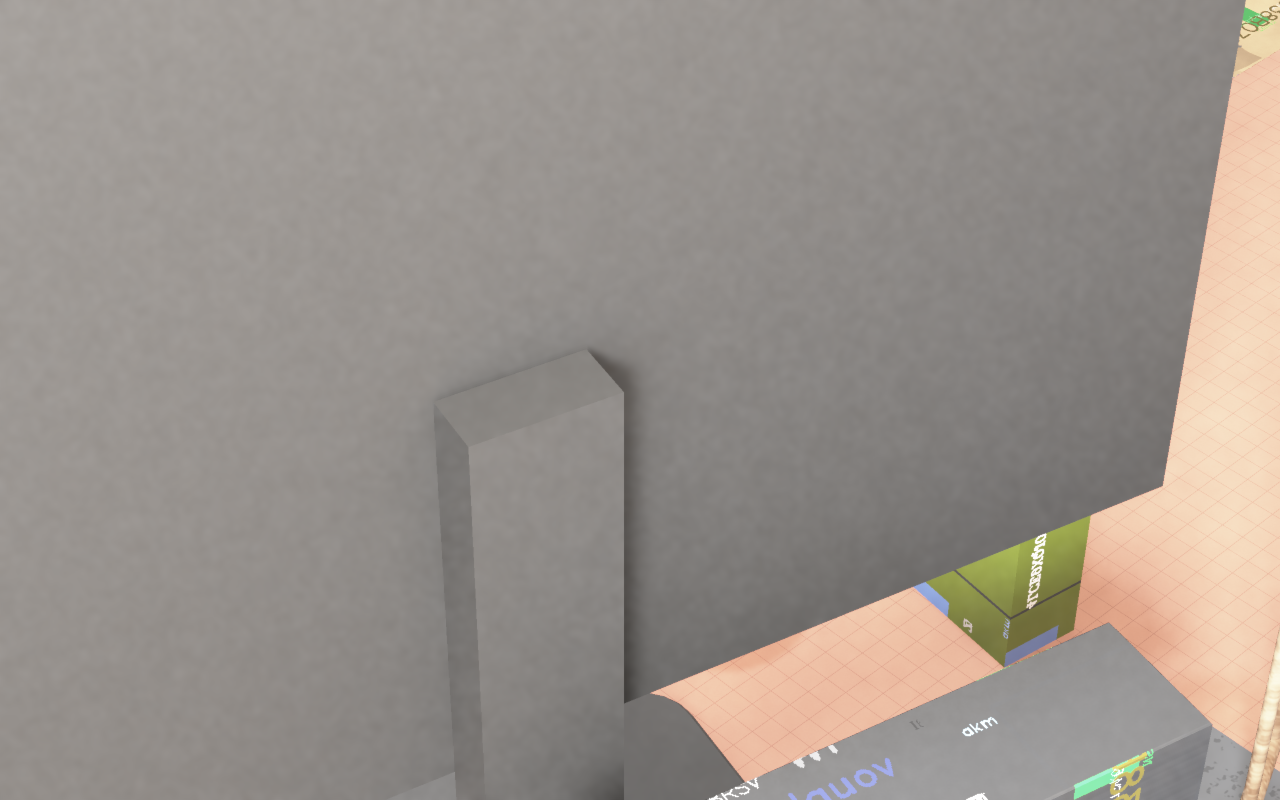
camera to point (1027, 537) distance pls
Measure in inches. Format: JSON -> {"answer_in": 41.5}
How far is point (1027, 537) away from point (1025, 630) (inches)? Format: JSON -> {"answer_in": 4.0}
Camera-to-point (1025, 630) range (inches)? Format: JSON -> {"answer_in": 45.1}
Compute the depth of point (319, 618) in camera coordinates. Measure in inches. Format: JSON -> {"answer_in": 34.7}
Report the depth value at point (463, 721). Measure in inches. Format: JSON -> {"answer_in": 36.6}
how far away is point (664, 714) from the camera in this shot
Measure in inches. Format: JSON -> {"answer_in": 44.0}
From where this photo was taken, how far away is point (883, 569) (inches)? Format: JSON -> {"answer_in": 40.2}
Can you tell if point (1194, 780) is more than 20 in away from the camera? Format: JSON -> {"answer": true}
